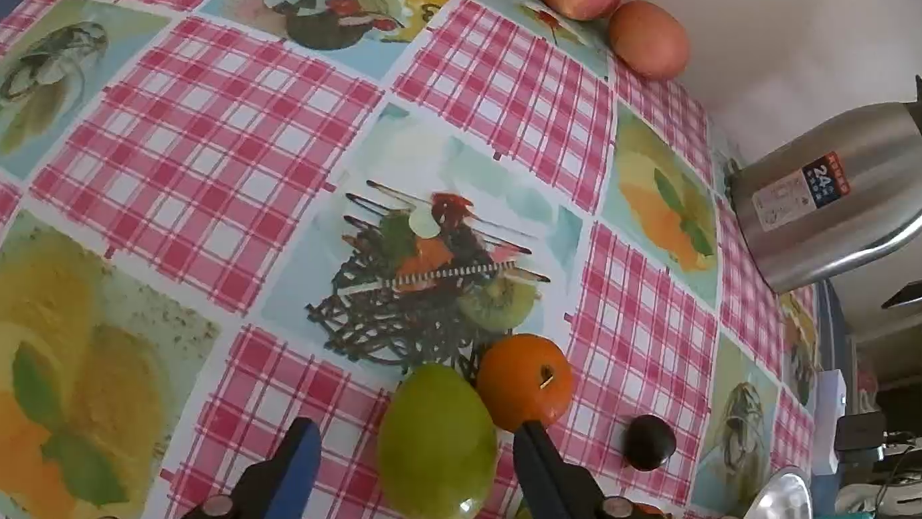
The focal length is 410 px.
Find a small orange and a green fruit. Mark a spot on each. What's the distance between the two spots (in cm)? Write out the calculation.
Small orange: pixel (523, 379), depth ≈ 13.4 cm
Green fruit: pixel (437, 446), depth ≈ 11.5 cm
Gap in the image plane ≈ 3.4 cm
Depth gap = 13.4 − 11.5 = 1.9 cm
Distance = √(gap in the image plane² + depth gap²) = √(3.4² + 1.9²) = 3.9 cm
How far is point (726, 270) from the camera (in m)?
0.24
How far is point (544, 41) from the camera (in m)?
0.23
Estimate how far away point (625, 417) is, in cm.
18.0
